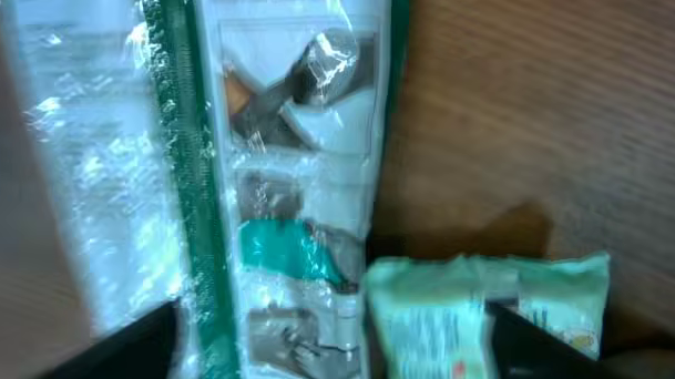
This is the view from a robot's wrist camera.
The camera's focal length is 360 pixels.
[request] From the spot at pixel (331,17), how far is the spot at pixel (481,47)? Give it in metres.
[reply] Around 0.049 m, point to point.
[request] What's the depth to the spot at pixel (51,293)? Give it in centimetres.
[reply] Roughly 17.6 cm.
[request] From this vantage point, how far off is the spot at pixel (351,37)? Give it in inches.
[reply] About 4.2 in from the camera.
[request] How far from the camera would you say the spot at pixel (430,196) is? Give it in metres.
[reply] That's 0.136 m.
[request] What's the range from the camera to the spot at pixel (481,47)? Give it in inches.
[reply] The depth is 4.5 in.
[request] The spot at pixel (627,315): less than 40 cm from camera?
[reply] yes
